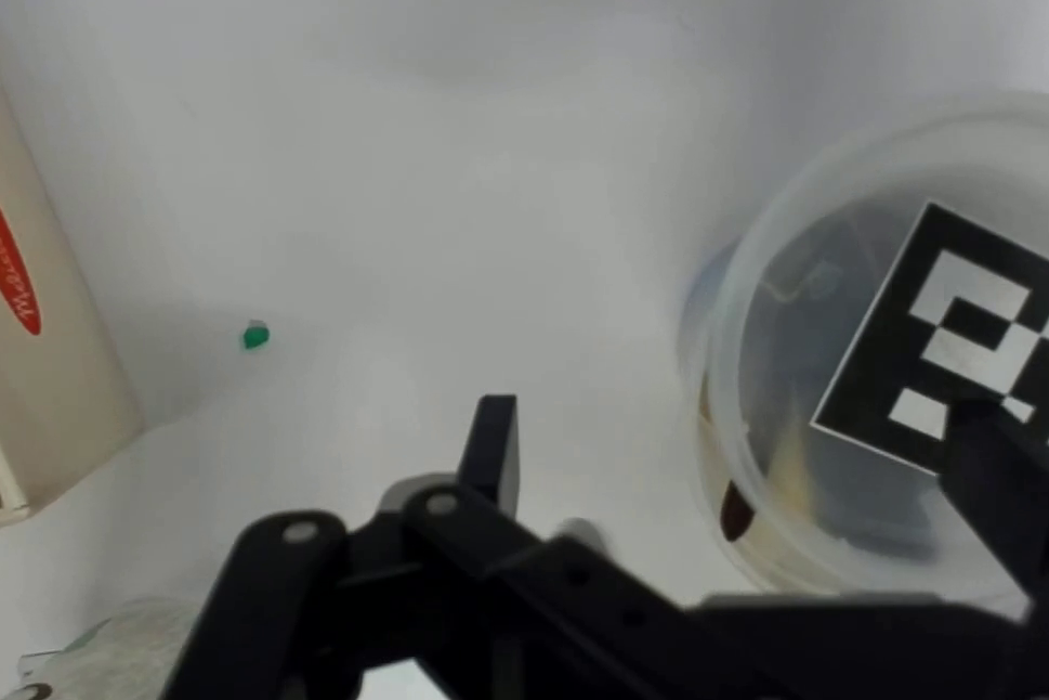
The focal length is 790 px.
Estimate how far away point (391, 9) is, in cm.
23.2
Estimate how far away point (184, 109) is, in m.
0.232
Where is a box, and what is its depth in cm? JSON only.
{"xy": [10, 394], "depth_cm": 19.2}
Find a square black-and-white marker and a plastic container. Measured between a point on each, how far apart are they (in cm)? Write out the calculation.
Square black-and-white marker: at (986, 324), depth ≈ 18.1 cm
Plastic container: at (1015, 159), depth ≈ 16.7 cm
Difference in the image plane ≈ 3.5 cm
Depth difference = 18.1 - 16.7 = 1.4 cm
Distance = √(difference in the image plane² + depth difference²) = √(3.5² + 1.4²) = 3.8 cm
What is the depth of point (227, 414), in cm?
25.1
